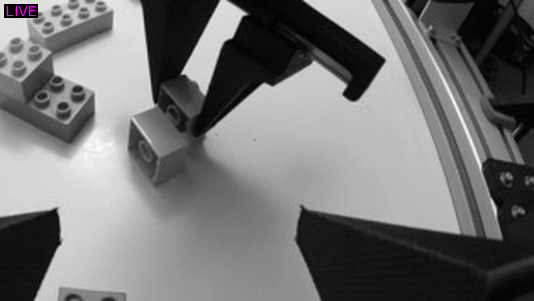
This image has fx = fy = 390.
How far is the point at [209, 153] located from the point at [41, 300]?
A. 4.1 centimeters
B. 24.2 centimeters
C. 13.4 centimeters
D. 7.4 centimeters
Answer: C. 13.4 centimeters
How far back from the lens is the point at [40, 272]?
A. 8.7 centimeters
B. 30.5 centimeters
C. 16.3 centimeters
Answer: A. 8.7 centimeters
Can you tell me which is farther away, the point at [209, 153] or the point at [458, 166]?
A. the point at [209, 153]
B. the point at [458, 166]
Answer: B. the point at [458, 166]
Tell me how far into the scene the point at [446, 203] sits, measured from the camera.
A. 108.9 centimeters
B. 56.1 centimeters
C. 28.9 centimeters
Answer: C. 28.9 centimeters
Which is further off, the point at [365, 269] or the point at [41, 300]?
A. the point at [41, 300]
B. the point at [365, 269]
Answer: A. the point at [41, 300]
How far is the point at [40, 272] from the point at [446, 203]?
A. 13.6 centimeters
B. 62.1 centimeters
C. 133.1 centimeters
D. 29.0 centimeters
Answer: D. 29.0 centimeters
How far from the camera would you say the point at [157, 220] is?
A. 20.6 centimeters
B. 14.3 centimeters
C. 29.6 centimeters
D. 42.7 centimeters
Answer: A. 20.6 centimeters
